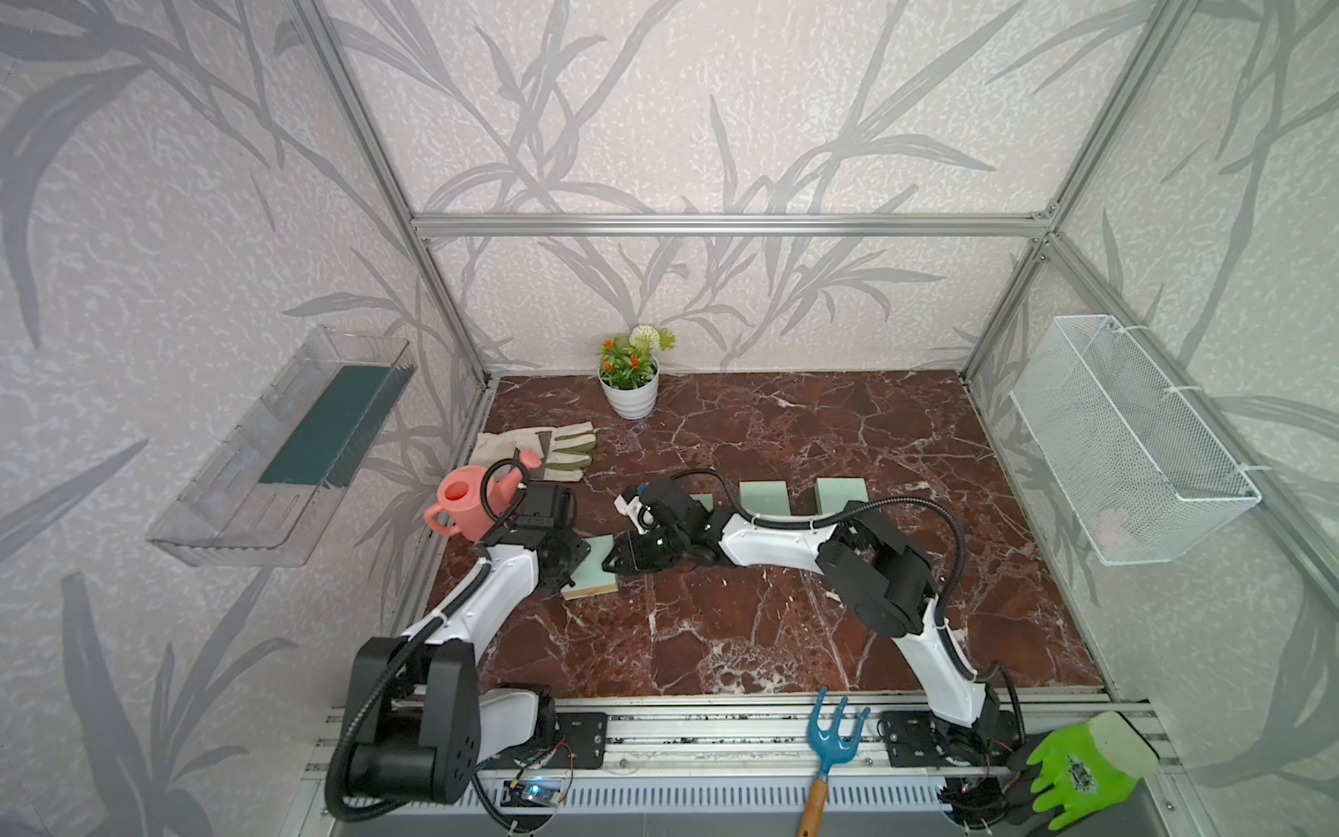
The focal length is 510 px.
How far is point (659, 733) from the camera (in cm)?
76.6
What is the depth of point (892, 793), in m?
0.715
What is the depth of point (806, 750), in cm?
74.9
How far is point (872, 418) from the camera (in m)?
1.155
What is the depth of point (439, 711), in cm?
41.4
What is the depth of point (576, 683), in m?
0.807
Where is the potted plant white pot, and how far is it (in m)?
(629, 368), 1.024 m
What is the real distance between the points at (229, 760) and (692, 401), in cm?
91.0
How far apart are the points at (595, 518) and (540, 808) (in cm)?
44.8
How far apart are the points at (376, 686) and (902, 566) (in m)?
0.503
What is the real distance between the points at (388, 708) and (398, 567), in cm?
57.5
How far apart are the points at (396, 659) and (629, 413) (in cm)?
74.3
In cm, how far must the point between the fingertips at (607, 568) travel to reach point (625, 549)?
9.7
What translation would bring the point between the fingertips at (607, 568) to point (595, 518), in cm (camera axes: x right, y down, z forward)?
-4.5, -6.2, 11.6
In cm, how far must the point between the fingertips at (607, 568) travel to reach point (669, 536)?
16.0
